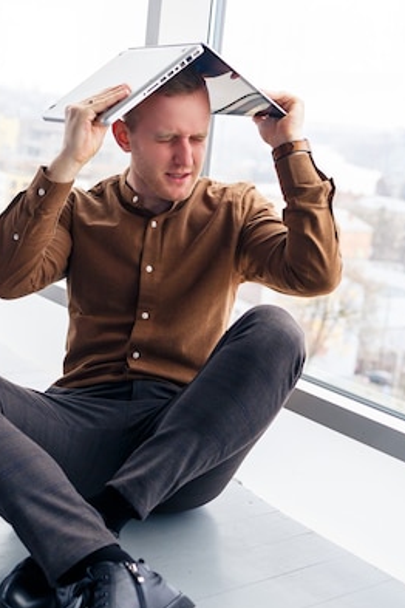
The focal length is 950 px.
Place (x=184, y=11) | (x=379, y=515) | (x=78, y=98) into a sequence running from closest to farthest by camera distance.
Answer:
(x=78, y=98)
(x=379, y=515)
(x=184, y=11)

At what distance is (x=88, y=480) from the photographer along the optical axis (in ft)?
5.51

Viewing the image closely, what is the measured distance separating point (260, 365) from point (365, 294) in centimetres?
51

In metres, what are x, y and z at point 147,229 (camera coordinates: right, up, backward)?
(-0.10, 0.14, -1.76)

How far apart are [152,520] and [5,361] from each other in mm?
1125

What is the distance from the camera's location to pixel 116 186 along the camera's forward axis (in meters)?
1.85

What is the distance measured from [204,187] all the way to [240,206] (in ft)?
0.28

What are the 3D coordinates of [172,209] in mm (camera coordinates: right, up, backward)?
(-56, 176, -1776)

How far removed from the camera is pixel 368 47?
198 cm

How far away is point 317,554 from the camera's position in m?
1.77

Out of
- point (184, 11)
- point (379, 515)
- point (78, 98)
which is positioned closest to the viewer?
point (78, 98)

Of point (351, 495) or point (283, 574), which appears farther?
point (351, 495)

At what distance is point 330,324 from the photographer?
83.3 inches

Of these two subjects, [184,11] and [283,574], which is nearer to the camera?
[283,574]

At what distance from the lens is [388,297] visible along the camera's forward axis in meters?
1.94

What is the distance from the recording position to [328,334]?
2124 millimetres

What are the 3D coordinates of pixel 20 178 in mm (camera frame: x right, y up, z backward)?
(-622, 429, -3238)

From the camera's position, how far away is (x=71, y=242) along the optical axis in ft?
5.94

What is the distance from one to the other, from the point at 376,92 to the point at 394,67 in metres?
0.07

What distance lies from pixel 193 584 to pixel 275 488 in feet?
2.25

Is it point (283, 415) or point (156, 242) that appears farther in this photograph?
point (283, 415)

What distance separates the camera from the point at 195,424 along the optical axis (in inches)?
61.0

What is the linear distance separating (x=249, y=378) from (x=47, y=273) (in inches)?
17.9
